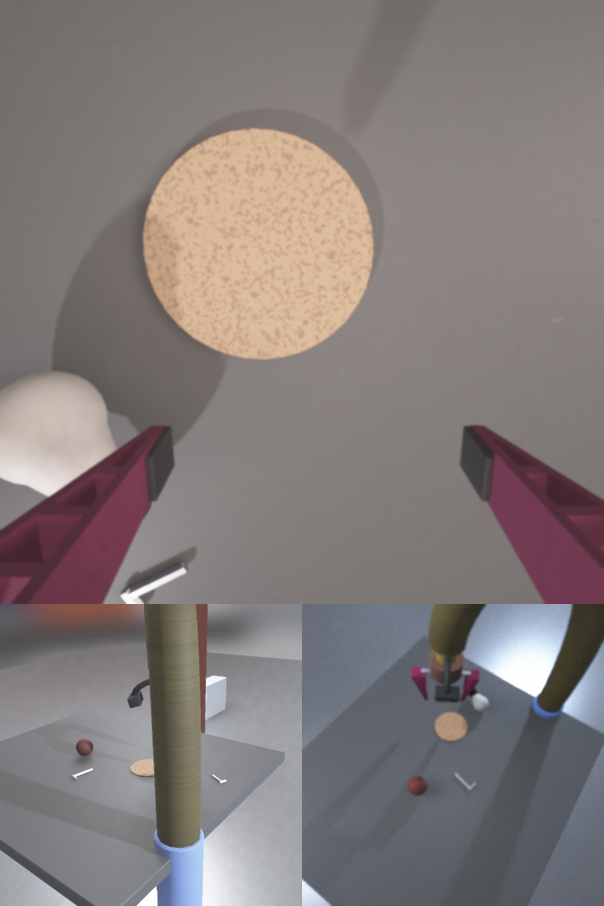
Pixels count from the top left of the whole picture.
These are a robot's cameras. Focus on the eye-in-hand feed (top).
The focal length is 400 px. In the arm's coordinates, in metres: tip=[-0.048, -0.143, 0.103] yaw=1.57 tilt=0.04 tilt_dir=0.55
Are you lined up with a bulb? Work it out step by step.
Bulb: at (51, 431)
Where the gripper would land: (310, 372)
Gap right in the image ≈ -0.095 m
Gap up in the image ≈ -0.004 m
Image right, in the arm's axes = (cos(yaw), sin(yaw)) = (cos(1.57), sin(1.57)) = (0.001, 1.000)
Image up, in the arm's axes = (-sin(yaw), cos(yaw)) = (-1.000, 0.001)
Move = gap right · image right + gap up · image up = -0.095 · (0.001, 1.000) + (-0.004) · (-1.000, 0.001) = (0.004, -0.095) m
Goal = tip + move = (-0.048, -0.143) + (0.004, -0.095) = (-0.044, -0.238) m
Length of the move = √(0.004² + (-0.095)²) = 0.095 m
Lined up (within 0.02 m)? 0.095 ≥ 0.02, so no
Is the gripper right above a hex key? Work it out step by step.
Hex key: at (152, 582)
Where the gripper would land: (310, 372)
Gap right in the image ≈ -0.081 m
Gap up in the image ≈ -0.113 m
Image right, in the arm's axes = (cos(yaw), sin(yaw)) = (cos(1.57), sin(1.57)) = (0.001, 1.000)
Image up, in the arm's axes = (-sin(yaw), cos(yaw)) = (-1.000, 0.001)
Move = gap right · image right + gap up · image up = -0.081 · (0.001, 1.000) + (-0.113) · (-1.000, 0.001) = (0.113, -0.081) m
Goal = tip + move = (-0.048, -0.143) + (0.113, -0.081) = (0.065, -0.224) m
Length of the move = √(0.113² + (-0.081)²) = 0.139 m
Lined up (within 0.02 m)? 0.139 ≥ 0.02, so no
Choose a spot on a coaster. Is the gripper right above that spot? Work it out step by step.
Coaster: at (257, 244)
Where the gripper would land: (310, 372)
Gap right in the image ≈ -0.022 m
Gap up in the image ≈ 0.059 m
Image right, in the arm's axes = (cos(yaw), sin(yaw)) = (cos(1.57), sin(1.57)) = (0.001, 1.000)
Image up, in the arm's axes = (-sin(yaw), cos(yaw)) = (-1.000, 0.001)
Move = gap right · image right + gap up · image up = -0.022 · (0.001, 1.000) + 0.059 · (-1.000, 0.001) = (-0.059, -0.022) m
Goal = tip + move = (-0.048, -0.143) + (-0.059, -0.022) = (-0.107, -0.165) m
Length of the move = √((-0.059)² + (-0.022)²) = 0.063 m
Lined up (within 0.02 m)? 0.063 ≥ 0.02, so no
